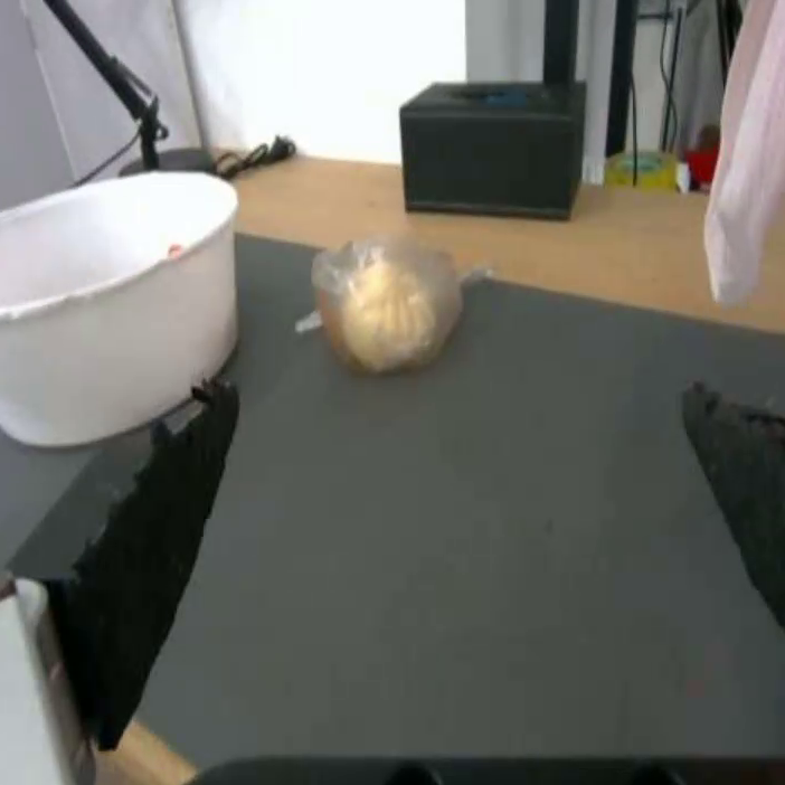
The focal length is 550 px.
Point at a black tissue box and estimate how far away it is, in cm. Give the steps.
Location: (491, 149)
Endpoints: (402, 150), (582, 150)
Size in pixels = 582 - 402 = 180 px
Actual size ≈ 20.7 cm
Distance = focal length · actual size / size in pixels = 550 · 20.7 / 180 = 63.2 cm
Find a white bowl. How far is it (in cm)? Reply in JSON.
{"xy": [81, 331], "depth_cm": 34.8}
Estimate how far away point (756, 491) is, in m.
0.101
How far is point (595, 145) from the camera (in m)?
1.246
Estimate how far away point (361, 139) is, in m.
0.870
